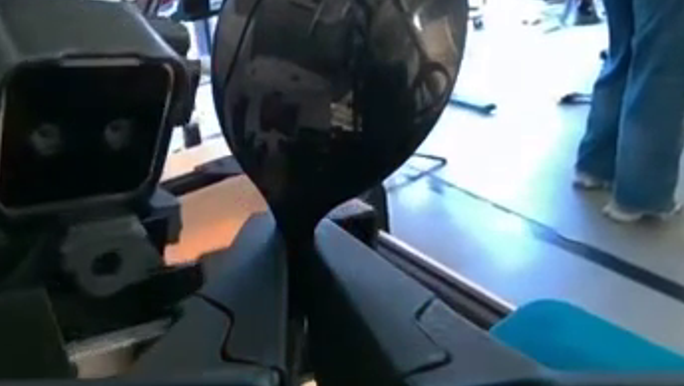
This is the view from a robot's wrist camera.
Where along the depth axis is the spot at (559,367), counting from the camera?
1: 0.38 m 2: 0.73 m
1

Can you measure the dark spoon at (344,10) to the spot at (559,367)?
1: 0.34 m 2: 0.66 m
1

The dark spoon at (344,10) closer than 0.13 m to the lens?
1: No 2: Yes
2

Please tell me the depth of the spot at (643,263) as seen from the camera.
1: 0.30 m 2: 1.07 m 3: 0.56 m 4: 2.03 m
4

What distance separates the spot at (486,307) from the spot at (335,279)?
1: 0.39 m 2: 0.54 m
1

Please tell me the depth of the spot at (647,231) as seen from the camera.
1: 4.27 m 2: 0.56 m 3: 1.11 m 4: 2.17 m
4

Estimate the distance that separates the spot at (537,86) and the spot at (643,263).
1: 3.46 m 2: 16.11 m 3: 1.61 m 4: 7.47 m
3

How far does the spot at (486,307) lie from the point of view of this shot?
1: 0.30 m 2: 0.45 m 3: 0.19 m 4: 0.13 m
2

